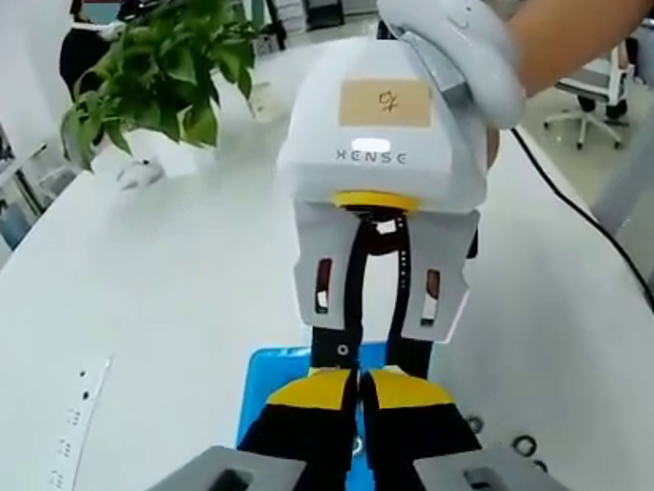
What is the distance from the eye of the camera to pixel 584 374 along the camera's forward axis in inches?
7.72

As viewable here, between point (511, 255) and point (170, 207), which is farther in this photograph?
point (170, 207)

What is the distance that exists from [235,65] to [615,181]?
0.57 meters

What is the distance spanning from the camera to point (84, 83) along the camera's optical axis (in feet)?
1.50

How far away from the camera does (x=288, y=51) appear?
1459 mm

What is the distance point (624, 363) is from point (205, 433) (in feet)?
1.18

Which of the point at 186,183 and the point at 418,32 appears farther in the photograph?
the point at 186,183

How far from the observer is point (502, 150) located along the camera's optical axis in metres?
0.44

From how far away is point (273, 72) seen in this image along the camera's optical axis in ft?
3.70

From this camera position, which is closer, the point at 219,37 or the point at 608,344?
the point at 608,344

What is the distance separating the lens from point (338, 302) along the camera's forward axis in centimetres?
16.1

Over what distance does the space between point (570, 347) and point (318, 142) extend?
266 millimetres

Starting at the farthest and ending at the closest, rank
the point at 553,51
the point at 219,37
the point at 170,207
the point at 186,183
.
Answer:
the point at 186,183
the point at 170,207
the point at 219,37
the point at 553,51

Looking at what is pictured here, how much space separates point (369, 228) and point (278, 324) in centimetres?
18.4

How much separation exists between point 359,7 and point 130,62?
6.18 metres

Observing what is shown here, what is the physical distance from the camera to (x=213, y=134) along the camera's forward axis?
1.629 feet

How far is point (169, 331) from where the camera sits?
33.0cm

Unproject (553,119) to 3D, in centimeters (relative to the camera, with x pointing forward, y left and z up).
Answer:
(187.7, -160.8, 88.0)

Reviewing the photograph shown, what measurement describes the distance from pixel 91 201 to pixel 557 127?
101.11 inches

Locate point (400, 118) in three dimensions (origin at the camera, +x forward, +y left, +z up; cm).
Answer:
(8.6, -2.0, 3.5)

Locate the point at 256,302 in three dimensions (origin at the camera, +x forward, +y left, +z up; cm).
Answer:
(33.7, 7.3, -5.9)

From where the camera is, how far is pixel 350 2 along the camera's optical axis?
496.7cm

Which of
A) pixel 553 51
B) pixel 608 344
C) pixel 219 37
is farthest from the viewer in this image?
pixel 219 37
